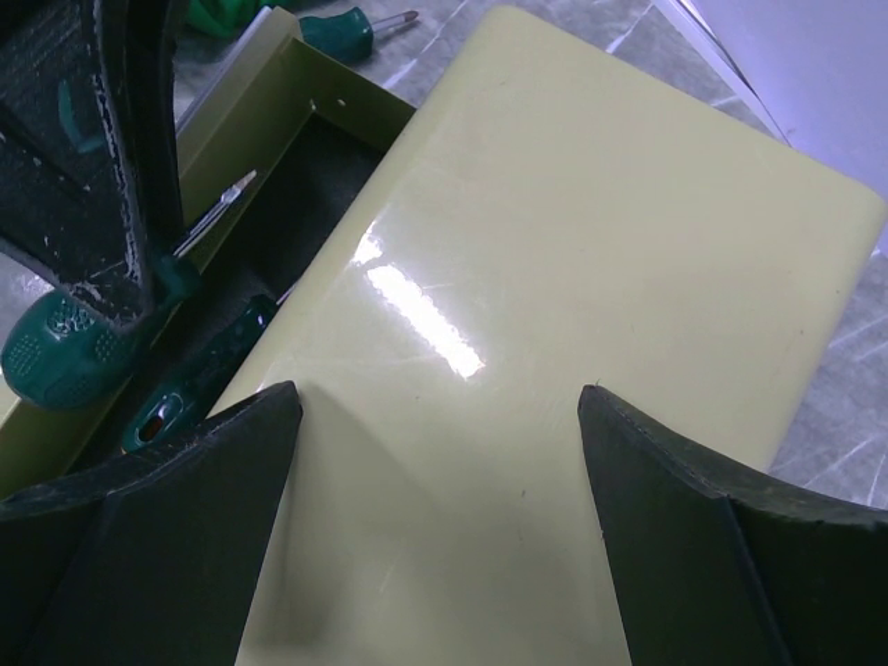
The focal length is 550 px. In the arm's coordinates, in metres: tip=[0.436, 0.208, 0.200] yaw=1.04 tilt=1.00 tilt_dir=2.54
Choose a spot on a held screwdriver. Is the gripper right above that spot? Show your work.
Held screwdriver: at (58, 355)
Going straight down, the gripper lands at: (435, 397)
Gap right in the image: about -0.109 m
Gap up in the image: about 0.012 m
Image right, in the arm's axes = (cos(yaw), sin(yaw)) = (cos(1.04), sin(1.04)) = (0.506, 0.862)
Image up, in the arm's axes = (-sin(yaw), cos(yaw)) = (-0.862, 0.506)
Move = gap right * image right + gap up * image up = -0.109 * (0.506, 0.862) + 0.012 * (-0.862, 0.506) = (-0.065, -0.088) m
Goal = tip + move = (0.436, 0.208) + (-0.065, -0.088) = (0.371, 0.120) m
Length of the move = sqrt((-0.065)^2 + (-0.088)^2) = 0.109 m
Lined up (within 0.02 m)? 0.109 >= 0.02, so no
